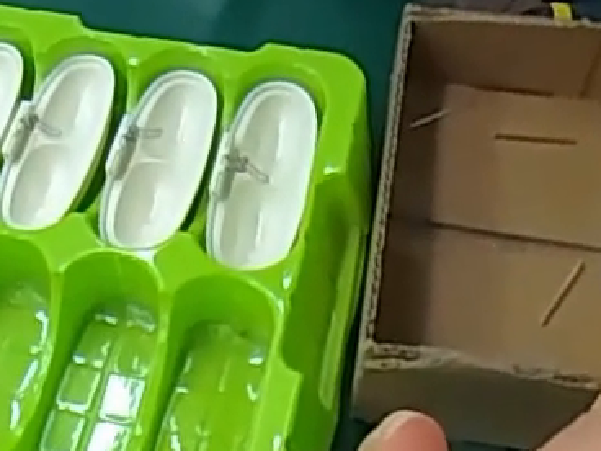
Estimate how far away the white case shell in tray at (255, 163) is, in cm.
30.6
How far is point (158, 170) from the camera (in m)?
0.30
